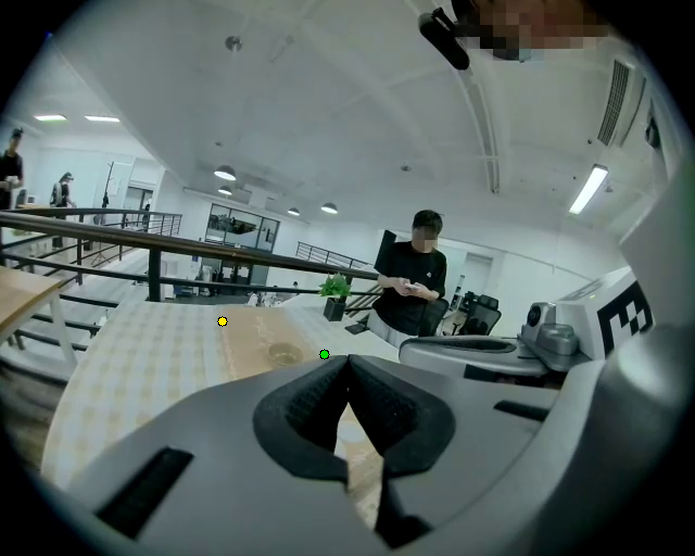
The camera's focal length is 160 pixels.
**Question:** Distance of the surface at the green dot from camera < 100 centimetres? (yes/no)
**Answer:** yes

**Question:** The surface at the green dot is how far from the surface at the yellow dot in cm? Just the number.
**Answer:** 44.1

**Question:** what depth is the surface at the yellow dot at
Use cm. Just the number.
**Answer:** 56.4

